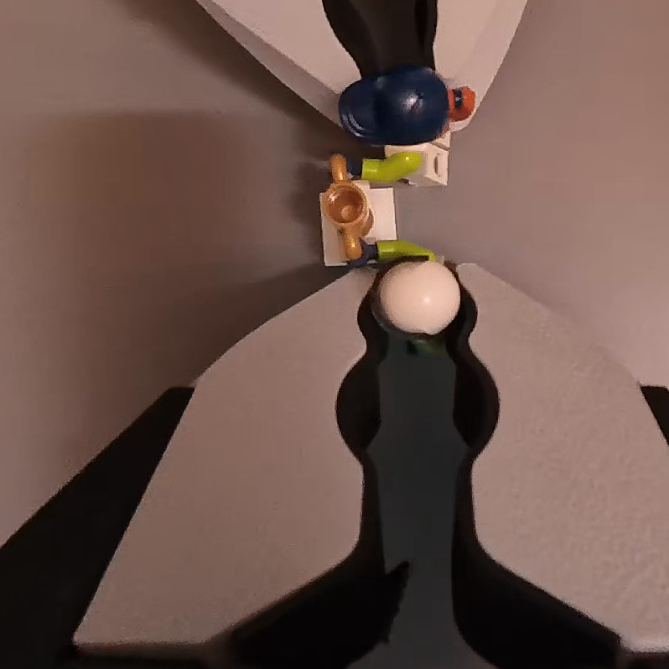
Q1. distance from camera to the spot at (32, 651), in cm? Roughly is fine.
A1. 7

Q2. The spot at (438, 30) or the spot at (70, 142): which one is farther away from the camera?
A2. spot at (70, 142)

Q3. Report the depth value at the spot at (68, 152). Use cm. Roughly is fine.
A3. 17

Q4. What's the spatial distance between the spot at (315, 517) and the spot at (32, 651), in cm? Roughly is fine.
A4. 3

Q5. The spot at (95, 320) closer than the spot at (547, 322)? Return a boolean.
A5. False

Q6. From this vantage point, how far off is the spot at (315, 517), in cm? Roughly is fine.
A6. 8

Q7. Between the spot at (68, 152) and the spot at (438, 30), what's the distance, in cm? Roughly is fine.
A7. 10

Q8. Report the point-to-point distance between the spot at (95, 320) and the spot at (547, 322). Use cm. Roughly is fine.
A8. 11

